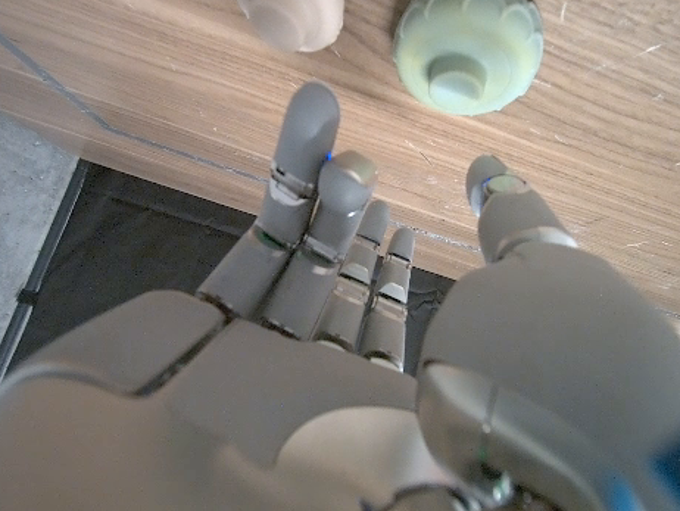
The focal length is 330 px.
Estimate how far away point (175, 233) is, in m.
0.67
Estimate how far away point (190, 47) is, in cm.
21.8
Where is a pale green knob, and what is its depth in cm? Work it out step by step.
Location: (467, 40)
Edges: (395, 50), (542, 50)
Span in the image = 542 - 395 = 147 px
Physical span ≈ 6.0 cm
Depth = focal length × physical span / span in the image = 330 × 6.0 / 147 = 13.5 cm
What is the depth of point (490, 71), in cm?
14.1
